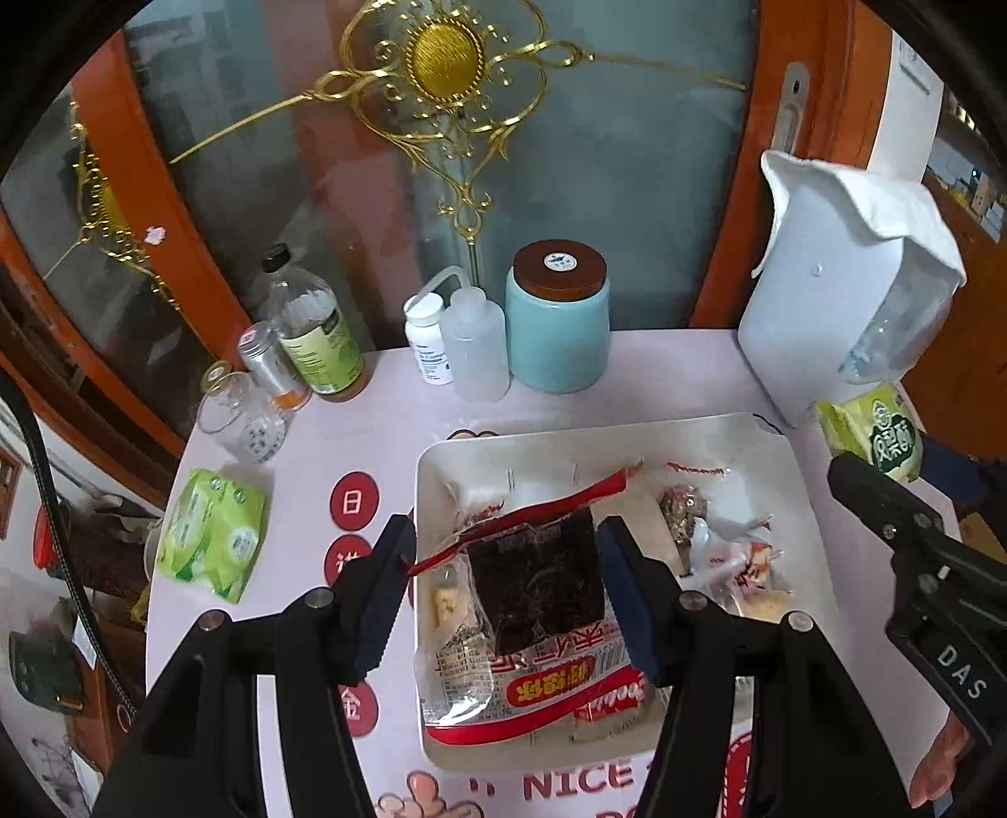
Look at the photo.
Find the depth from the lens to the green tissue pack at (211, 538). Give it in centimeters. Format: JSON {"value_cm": 30.8}
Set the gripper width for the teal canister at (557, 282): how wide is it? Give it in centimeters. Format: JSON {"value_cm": 9.7}
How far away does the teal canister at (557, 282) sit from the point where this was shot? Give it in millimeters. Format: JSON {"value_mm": 317}
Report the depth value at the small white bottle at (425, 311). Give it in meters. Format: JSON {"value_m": 0.356}
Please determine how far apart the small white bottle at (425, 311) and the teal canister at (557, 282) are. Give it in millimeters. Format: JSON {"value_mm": 129}
